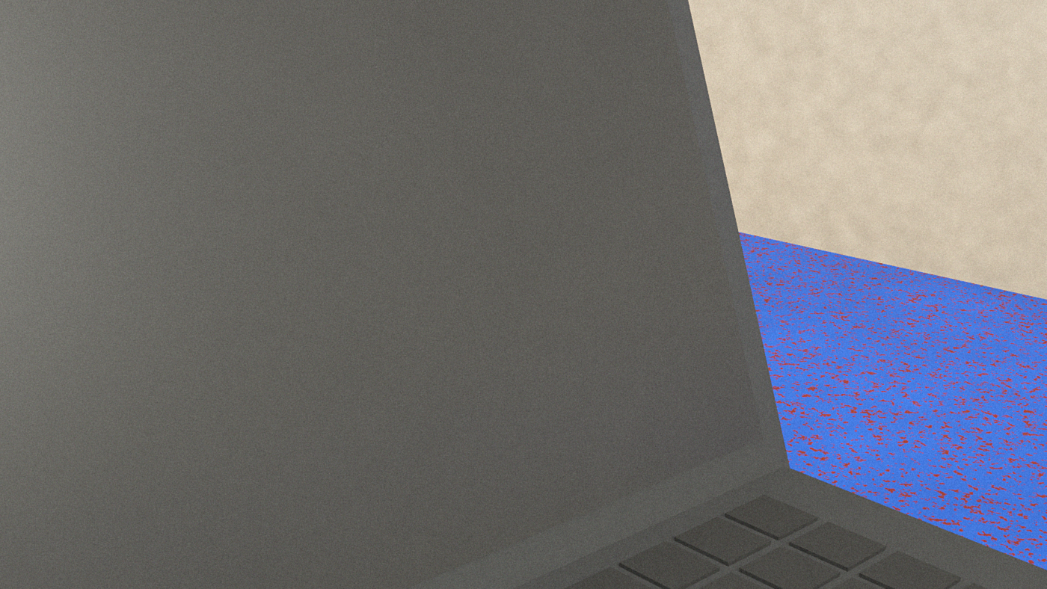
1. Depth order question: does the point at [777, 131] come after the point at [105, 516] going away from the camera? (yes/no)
Yes
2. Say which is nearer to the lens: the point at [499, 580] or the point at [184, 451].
The point at [184, 451]
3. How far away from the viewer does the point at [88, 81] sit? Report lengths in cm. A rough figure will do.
Roughly 23 cm
